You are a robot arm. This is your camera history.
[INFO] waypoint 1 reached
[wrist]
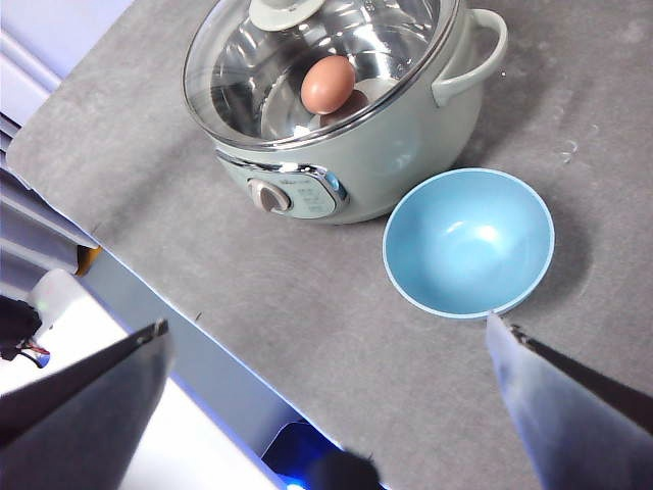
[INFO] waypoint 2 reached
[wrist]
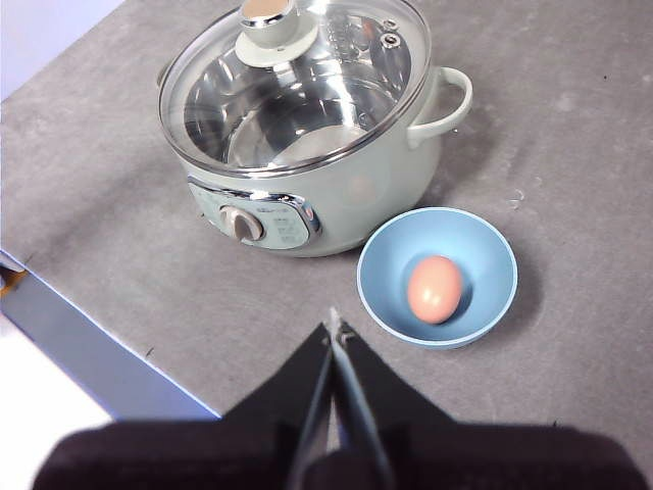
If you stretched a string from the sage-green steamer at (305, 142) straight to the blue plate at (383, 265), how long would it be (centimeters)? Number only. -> 19.7
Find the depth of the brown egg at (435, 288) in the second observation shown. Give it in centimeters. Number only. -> 36.8
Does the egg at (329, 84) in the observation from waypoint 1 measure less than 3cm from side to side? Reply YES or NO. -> NO
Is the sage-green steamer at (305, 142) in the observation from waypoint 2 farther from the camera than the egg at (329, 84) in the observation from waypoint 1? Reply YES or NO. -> YES
